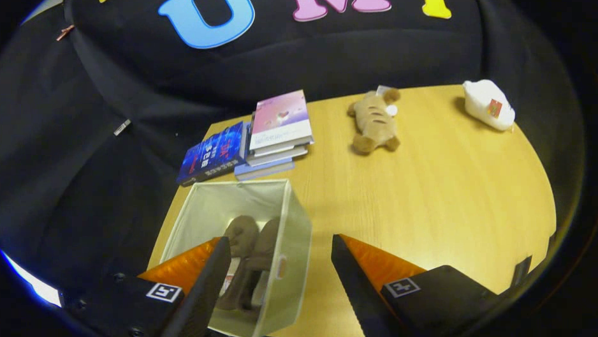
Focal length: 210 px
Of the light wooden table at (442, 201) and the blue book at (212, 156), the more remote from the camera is the blue book.
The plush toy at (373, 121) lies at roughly 0.492 m from the camera.
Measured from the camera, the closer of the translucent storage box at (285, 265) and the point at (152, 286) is the point at (152, 286).
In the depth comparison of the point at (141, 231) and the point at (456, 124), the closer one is the point at (456, 124).
